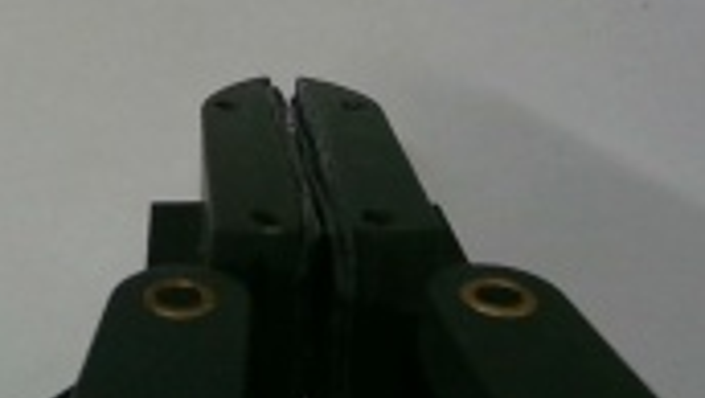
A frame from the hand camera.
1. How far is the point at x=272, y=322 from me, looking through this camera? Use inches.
The depth is 3.2 in.
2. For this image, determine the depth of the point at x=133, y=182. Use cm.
I'd say 14.8 cm.
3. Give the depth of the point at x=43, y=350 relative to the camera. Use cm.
13.8 cm or so.
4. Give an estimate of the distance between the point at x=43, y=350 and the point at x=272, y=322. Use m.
Estimated: 0.072 m.
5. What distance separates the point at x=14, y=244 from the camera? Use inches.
Its depth is about 5.8 in.
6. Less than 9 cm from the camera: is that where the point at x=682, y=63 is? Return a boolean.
False
